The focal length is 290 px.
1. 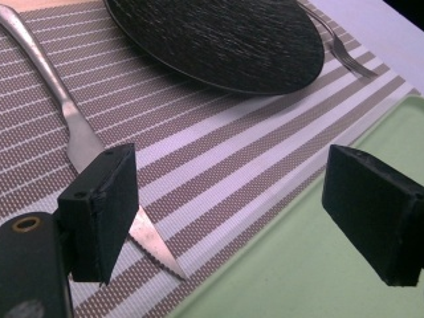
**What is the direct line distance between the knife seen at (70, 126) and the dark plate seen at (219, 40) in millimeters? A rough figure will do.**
About 153 mm

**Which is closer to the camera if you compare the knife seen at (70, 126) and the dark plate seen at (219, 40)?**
The knife

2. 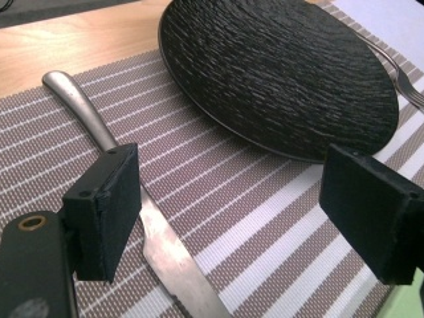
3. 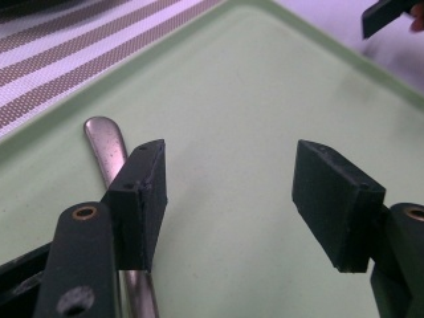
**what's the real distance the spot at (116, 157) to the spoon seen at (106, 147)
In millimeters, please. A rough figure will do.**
About 8 mm

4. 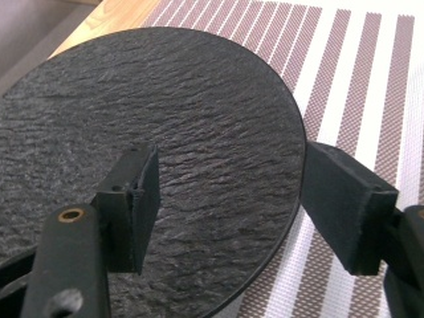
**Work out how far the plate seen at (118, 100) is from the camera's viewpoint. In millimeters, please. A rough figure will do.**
About 200 mm

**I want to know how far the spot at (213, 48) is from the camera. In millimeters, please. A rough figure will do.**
About 202 mm

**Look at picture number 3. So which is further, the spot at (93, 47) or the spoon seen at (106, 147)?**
The spot at (93, 47)

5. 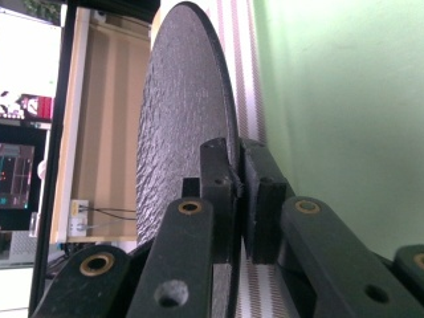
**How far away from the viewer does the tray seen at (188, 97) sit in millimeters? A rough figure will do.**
About 187 mm

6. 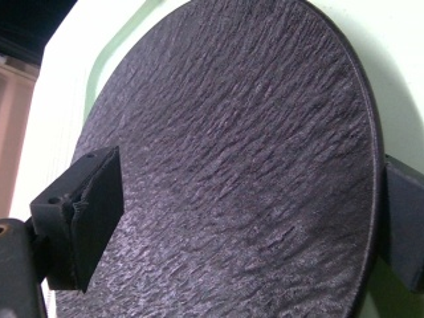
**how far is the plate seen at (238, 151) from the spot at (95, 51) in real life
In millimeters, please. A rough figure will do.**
About 272 mm

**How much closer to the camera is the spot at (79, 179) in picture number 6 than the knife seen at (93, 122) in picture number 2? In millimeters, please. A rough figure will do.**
103 mm

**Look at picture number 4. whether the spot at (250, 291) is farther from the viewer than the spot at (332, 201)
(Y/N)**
Y

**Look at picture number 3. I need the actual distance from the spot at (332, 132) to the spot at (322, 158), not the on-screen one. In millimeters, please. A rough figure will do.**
About 142 mm

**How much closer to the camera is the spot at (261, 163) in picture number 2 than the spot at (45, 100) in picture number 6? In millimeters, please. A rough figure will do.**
223 mm

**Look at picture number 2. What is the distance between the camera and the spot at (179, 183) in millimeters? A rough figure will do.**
About 180 mm

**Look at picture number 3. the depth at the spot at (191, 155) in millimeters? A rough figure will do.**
About 166 mm

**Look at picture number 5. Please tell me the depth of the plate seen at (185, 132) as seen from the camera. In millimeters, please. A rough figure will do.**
About 193 mm

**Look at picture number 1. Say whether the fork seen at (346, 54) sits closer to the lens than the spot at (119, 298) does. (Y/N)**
N

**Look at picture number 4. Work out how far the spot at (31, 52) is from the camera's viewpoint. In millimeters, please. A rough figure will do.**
About 1221 mm

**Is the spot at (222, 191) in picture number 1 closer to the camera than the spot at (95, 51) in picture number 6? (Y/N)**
Y

